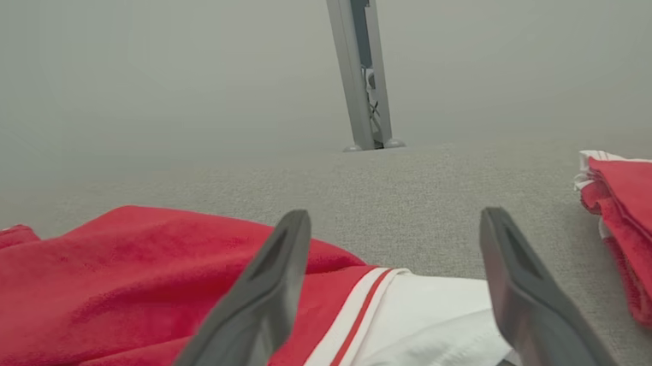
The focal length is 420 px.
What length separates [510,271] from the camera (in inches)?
3.14

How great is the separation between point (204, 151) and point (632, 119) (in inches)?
30.20

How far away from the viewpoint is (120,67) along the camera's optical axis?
0.76 meters

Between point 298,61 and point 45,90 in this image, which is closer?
point 298,61

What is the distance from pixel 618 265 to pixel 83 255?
0.993 ft

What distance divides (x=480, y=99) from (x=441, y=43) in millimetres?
118

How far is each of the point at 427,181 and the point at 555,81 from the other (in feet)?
1.44

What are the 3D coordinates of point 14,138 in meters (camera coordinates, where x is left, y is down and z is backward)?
(0.576, -0.082, -0.862)

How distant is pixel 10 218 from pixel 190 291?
342mm

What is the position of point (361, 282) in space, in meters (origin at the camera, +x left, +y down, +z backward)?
(-0.018, 0.053, -0.226)

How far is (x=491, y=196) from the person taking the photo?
1.077ft

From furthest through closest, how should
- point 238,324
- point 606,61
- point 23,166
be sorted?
point 23,166 > point 606,61 > point 238,324

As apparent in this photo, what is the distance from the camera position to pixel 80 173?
0.88 metres

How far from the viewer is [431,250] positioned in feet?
0.93

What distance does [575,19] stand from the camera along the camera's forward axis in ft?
1.97

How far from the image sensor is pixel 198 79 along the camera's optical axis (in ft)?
2.46

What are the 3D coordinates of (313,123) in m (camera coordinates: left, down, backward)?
(0.023, -0.106, -0.765)

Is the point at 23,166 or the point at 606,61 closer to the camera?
the point at 606,61

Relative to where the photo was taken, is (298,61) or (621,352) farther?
(298,61)

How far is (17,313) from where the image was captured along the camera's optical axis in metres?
0.21

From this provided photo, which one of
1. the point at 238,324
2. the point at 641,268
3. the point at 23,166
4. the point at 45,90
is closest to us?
the point at 238,324

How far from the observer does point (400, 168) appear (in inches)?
16.02

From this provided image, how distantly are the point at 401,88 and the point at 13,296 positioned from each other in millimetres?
599
